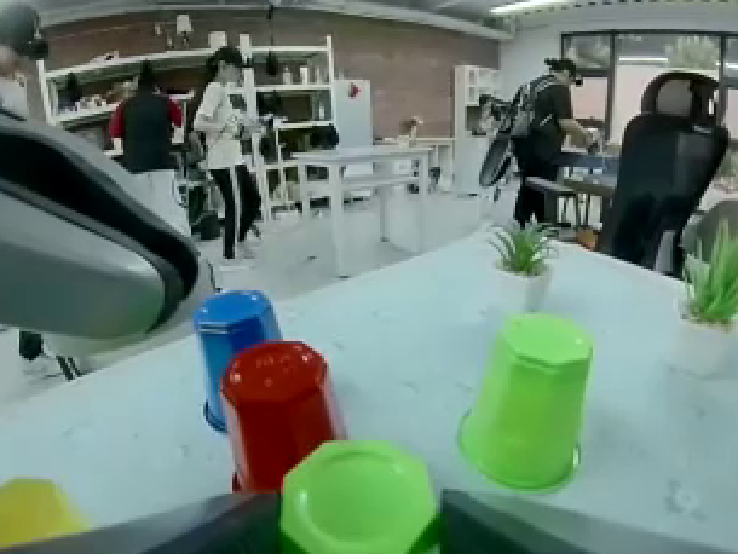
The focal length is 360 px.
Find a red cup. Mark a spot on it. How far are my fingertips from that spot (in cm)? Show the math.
Where the fingertips would meet: pixel (337, 483), depth: about 10.7 cm
Red cup: pixel (281, 412), depth: about 14.2 cm
Forward = object depth - fingertip depth = 14.2 - 10.7 = 3.5 cm
Right of the fingertips: about -2.5 cm
Down from the fingertips: about -1.3 cm
Distance = sqrt(forward^2 + right^2 + down^2) = sqrt(3.5^2 + (-2.5)^2 + (-1.3)^2) = 4.5 cm
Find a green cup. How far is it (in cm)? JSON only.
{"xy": [364, 552], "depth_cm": 8.7}
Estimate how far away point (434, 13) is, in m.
4.16
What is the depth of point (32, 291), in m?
0.07
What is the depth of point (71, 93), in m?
2.61
